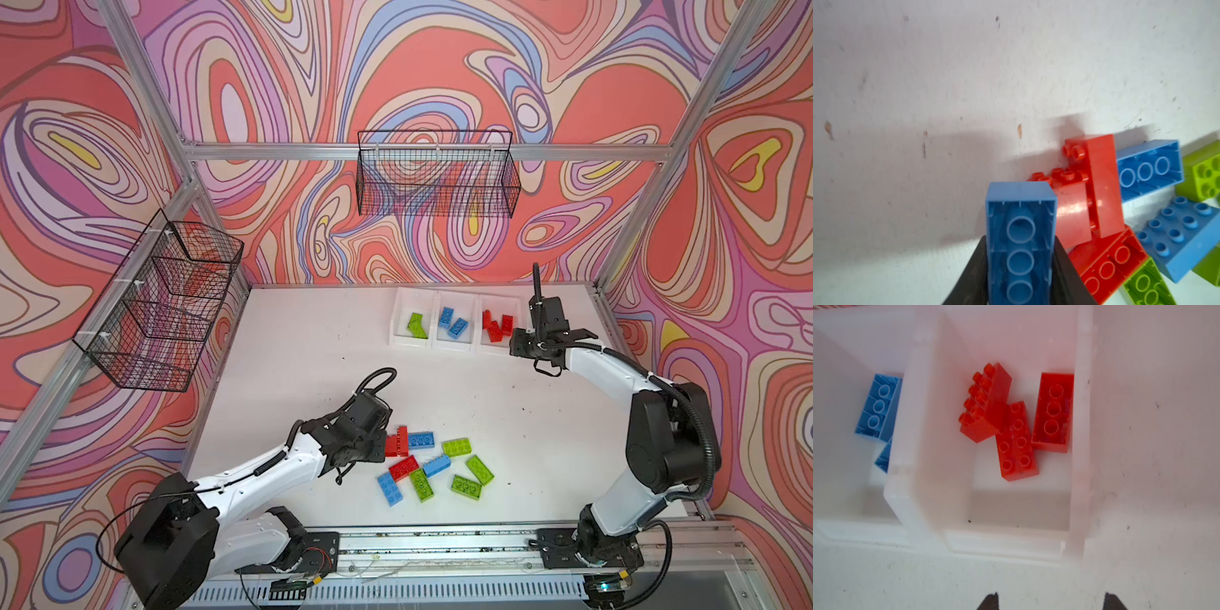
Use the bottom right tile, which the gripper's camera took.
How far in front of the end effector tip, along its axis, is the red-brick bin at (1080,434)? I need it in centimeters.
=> Something like 6.5 cm.
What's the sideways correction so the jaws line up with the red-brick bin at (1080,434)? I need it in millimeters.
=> 21 mm right, roughly.
